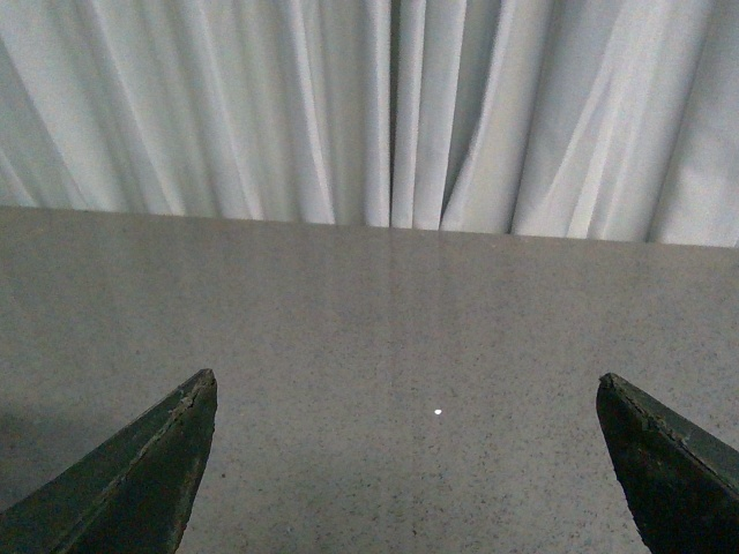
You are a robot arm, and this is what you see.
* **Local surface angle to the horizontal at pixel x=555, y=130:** 85 degrees
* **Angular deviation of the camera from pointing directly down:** 59 degrees
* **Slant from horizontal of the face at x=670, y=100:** 83 degrees
